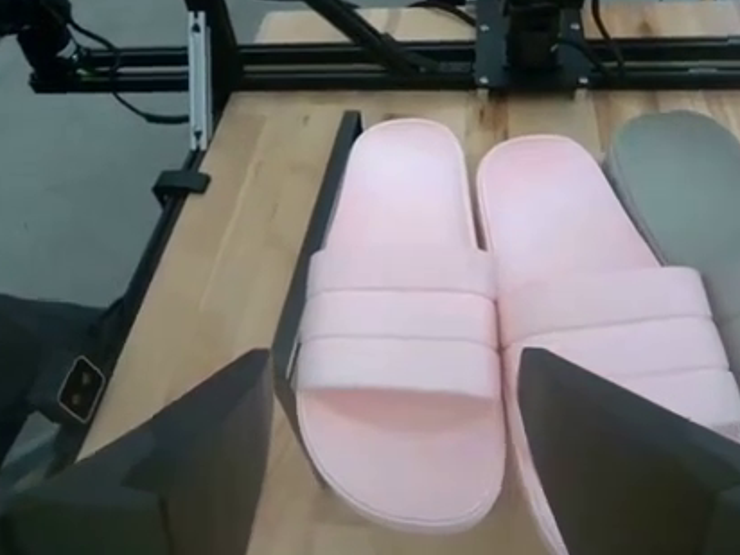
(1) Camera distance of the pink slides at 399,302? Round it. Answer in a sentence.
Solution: The pink slides at 399,302 has a depth from the camera of 26 centimeters.
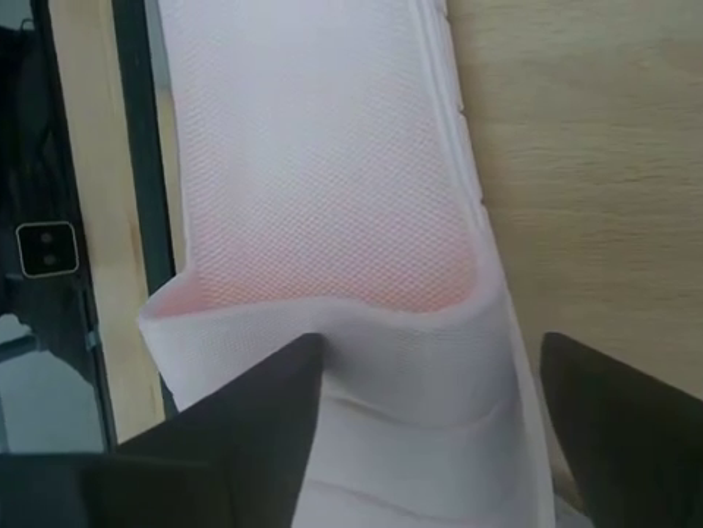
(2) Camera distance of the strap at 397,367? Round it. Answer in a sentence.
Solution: The strap at 397,367 has a depth from the camera of 11 centimeters.
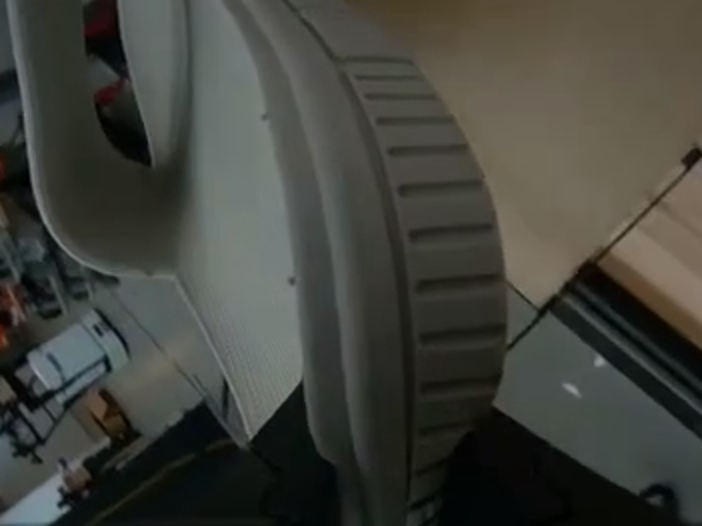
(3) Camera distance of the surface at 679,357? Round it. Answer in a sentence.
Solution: The surface at 679,357 has a depth from the camera of 41 centimeters.
